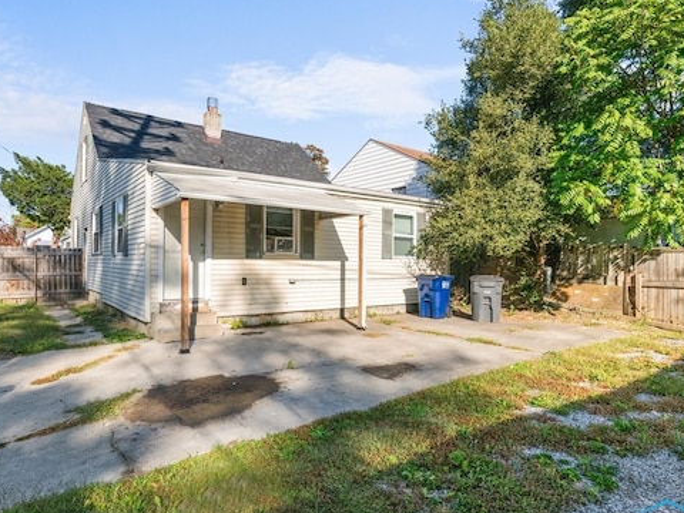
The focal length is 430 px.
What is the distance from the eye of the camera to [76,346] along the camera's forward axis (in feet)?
23.2

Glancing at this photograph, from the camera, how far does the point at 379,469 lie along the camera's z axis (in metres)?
3.00

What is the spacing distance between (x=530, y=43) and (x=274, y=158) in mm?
7384

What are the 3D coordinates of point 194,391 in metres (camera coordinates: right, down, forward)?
(-1.69, 1.54, 4.85)

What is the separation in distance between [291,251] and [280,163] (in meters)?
4.16

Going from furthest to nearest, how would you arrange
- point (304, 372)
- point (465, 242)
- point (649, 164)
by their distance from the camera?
point (465, 242) → point (649, 164) → point (304, 372)

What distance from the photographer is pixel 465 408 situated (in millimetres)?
4265

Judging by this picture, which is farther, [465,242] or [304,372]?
[465,242]

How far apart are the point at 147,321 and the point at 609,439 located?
24.0ft

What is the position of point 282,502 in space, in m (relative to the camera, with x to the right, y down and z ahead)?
(-0.36, 1.48, 2.56)

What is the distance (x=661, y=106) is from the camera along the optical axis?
9509 mm

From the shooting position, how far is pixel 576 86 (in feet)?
33.1

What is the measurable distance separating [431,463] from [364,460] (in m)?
0.48

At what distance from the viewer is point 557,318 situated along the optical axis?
1064 cm

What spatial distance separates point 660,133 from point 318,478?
1062 centimetres

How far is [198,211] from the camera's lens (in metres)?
8.36

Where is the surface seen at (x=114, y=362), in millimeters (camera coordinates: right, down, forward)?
(-3269, 1527, 6067)

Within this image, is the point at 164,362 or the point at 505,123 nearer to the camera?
the point at 164,362

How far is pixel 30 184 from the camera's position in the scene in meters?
33.3

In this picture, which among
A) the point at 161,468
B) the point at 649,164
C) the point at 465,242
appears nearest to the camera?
the point at 161,468

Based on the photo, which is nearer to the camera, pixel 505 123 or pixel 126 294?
pixel 126 294

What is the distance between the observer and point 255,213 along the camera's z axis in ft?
29.7

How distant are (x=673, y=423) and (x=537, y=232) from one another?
745cm
